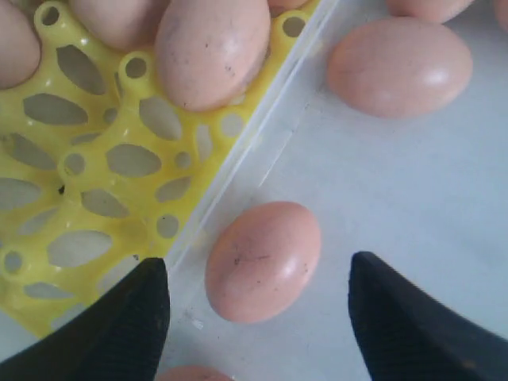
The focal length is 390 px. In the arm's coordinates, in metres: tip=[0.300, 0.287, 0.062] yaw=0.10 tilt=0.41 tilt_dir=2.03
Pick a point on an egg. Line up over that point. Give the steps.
Egg: at (263, 260)
Spot straight below the gripper: (268, 262)
Offset right in the picture: about -0.002 m
Offset up in the picture: about 0.000 m
Picture right, in the arm's axes = (cos(yaw), sin(yaw)) = (cos(0.10), sin(0.10)) = (0.995, 0.100)
Picture up, in the arm's axes = (-sin(yaw), cos(yaw)) = (-0.100, 0.995)
Move = offset right * picture right + offset up * picture up = -0.002 * (0.995, 0.100) + 0.000 * (-0.100, 0.995) = (-0.002, 0.000) m
Goal = tip + move = (0.300, 0.287) + (-0.002, 0.000) = (0.298, 0.287) m
Length of the move = sqrt((-0.002)^2 + 0.000^2) = 0.002 m
Already lined up (within 0.02 m)? 0.002 < 0.02, so yes
